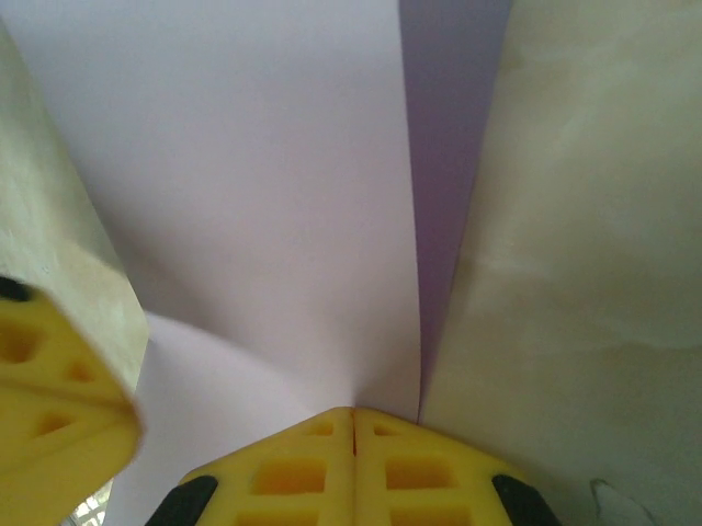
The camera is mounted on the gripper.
Give the depth of the point at (313, 39) relative to the camera. Tell me briefly.
Answer:
Looks like 7.4 cm.
Tell me: the sheet at (252, 197) or the point at (223, 472), which is nearer the camera? Tell me briefly.
Answer:
the point at (223, 472)
Does the point at (105, 264) appear deeper in the image than the point at (498, 141)? Reply YES or NO.
Answer:
YES
Is distance camera to the point at (272, 476) smaller than 3 cm? Reply YES or NO.
Answer:
NO
Let me know the depth of the point at (172, 449). Tell me briefly.
Answer:
14.7 cm, roughly.
